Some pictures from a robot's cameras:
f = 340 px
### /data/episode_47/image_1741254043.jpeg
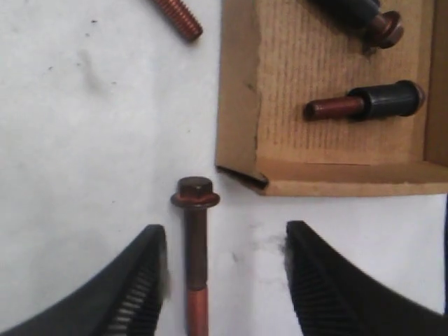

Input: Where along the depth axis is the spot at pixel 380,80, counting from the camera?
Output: ~202 mm
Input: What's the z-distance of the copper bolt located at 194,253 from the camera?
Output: ~147 mm
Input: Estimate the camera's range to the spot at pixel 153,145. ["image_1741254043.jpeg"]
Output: ~144 mm
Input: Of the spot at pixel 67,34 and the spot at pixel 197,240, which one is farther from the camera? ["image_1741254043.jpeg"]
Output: the spot at pixel 197,240
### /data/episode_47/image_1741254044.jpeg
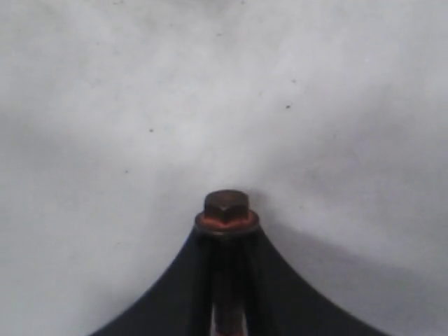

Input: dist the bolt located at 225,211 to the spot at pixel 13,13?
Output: ~96 mm
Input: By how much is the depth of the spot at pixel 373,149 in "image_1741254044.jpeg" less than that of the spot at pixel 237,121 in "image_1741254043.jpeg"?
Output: 25 mm
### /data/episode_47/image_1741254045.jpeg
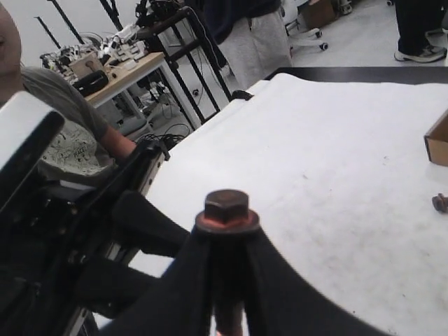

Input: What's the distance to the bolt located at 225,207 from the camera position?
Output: ~101 mm
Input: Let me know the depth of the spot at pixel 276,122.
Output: ~676 mm
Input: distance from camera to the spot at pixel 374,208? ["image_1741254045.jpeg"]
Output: ~408 mm
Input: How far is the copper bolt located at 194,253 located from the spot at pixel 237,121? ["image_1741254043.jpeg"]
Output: ~59 mm
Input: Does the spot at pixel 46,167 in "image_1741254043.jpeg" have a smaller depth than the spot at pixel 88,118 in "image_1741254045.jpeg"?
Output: yes
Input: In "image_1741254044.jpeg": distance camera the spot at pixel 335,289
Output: ~118 mm
